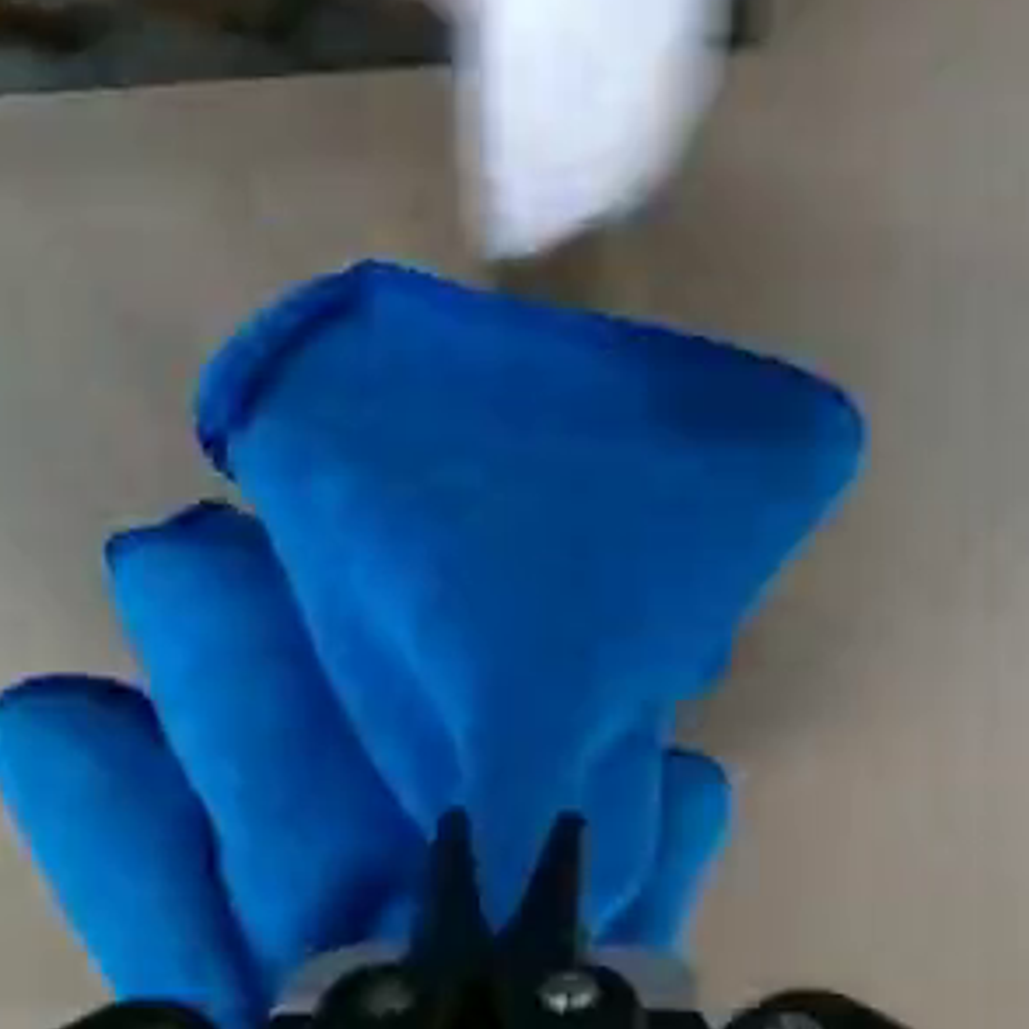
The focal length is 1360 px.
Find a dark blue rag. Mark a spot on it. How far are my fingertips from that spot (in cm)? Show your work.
Where the fingertips would meet: at (521, 873), depth ≈ 15.6 cm
Dark blue rag: at (516, 533), depth ≈ 16.8 cm
Forward = object depth - fingertip depth = 16.8 - 15.6 = 1.2 cm
Right of the fingertips ≈ -0.1 cm
Down from the fingertips ≈ -3.8 cm
Total distance = √(forward² + right² + down²) = √(1.2² + (-0.1)² + (-3.8)²) = 4.0 cm
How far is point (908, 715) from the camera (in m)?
0.31
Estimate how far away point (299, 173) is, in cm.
28.4
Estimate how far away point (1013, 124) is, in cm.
28.1
